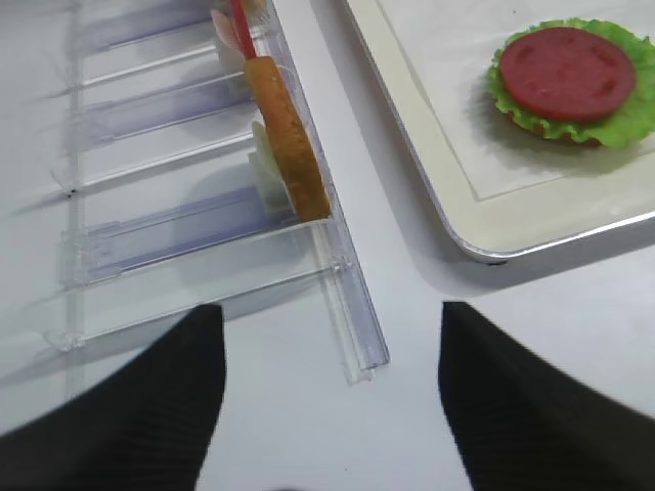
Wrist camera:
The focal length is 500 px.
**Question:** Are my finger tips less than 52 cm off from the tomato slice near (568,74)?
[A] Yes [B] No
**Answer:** A

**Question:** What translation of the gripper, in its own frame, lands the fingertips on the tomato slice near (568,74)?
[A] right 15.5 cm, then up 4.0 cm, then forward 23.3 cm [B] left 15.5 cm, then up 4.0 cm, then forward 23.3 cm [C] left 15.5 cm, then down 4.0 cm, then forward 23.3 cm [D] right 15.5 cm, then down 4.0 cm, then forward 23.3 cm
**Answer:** A

